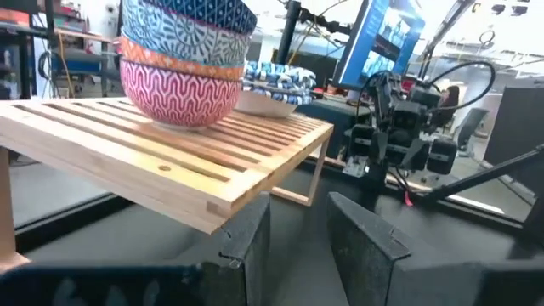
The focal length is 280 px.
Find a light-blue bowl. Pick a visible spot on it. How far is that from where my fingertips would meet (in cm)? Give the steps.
Where the fingertips would meet: pixel (299, 203), depth ≈ 11.0 cm
Light-blue bowl: pixel (176, 36), depth ≈ 22.5 cm
Ahead = object depth - fingertip depth = 22.5 - 11.0 = 11.5 cm
Right of the fingertips ≈ -9.1 cm
Down from the fingertips ≈ -11.7 cm
Straight-line distance = sqrt(ahead^2 + right^2 + down^2) = sqrt(11.5^2 + (-9.1)^2 + (-11.7)^2) = 18.8 cm
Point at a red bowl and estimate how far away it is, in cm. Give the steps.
Pixel: (185, 100)
Opposite edges: (124, 89), (232, 109)
Size in pixels = sqrt((232 - 124)^2 + (109 - 89)^2) = 110 px
Actual size ≈ 10.3 cm
Distance = focal length * actual size / size in pixels = 280 * 10.3 / 110 = 26.2 cm
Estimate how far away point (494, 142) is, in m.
3.234
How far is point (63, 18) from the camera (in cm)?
373.5
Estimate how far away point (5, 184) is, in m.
0.273
